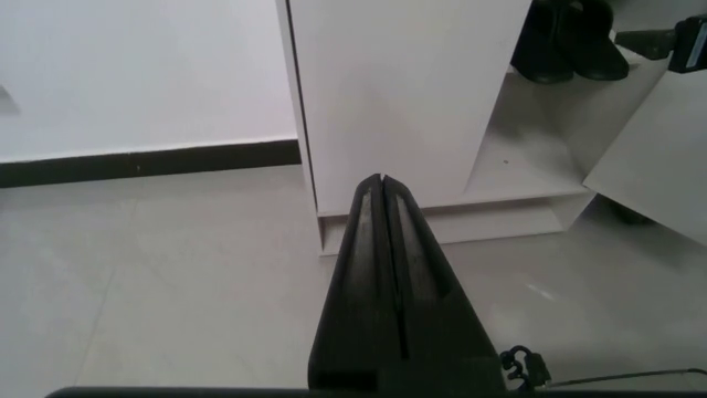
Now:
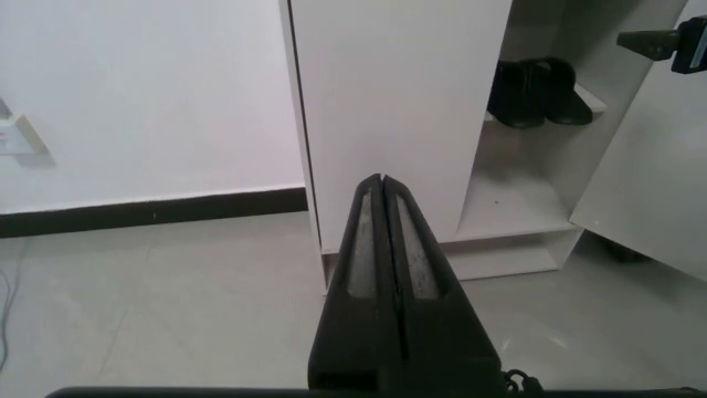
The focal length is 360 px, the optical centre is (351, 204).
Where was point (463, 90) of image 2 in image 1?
[486, 37]
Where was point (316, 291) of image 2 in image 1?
[313, 252]
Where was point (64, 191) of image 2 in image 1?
[35, 141]
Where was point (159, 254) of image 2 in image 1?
[145, 210]
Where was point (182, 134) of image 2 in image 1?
[161, 79]
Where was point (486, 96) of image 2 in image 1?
[510, 50]
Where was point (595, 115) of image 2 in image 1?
[631, 68]
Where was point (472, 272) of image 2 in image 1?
[474, 233]
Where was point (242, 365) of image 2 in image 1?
[236, 326]
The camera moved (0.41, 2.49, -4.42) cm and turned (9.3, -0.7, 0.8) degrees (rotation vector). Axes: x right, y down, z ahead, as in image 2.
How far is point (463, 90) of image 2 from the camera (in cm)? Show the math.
Same point in image 1: (486, 37)
Lens distortion: small
Without the rotation = (486, 37) rotated by (-9.3, 0.7, -0.8) degrees = (481, 101)
Disparity in x = 481 − 463 = 18 px
Pixels from centre = 481 − 351 = 130 px
Depth = (focal length × move right − pixels from centre × move ahead) ÷ disparity = (360 × 0.41 − 130 × (-4.42)) ÷ 18 = (147.6 − (-574.6)) ÷ 18 = 722.2 ÷ 18 = 40.1 cm
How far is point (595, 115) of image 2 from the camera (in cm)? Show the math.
Same point in image 1: (631, 68)
Lens distortion: too large to triangulate
Depth ≈ 50.3 cm
